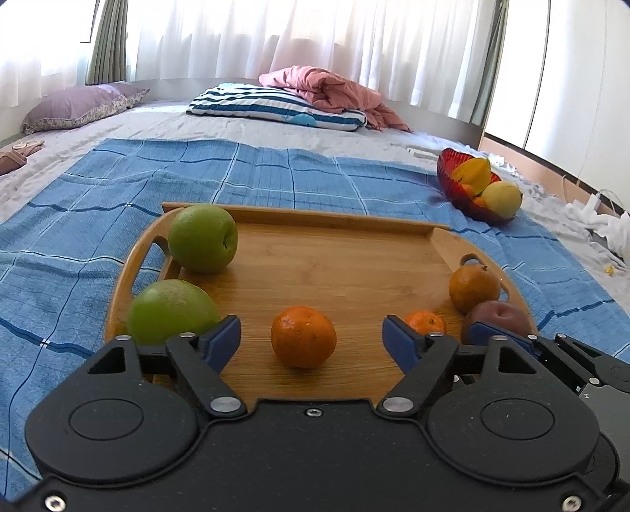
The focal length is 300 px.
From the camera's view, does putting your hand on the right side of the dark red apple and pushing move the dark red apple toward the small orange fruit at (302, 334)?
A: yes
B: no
A
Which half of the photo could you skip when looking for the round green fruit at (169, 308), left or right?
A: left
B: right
B
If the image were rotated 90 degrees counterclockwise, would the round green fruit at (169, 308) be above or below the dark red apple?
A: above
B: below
B
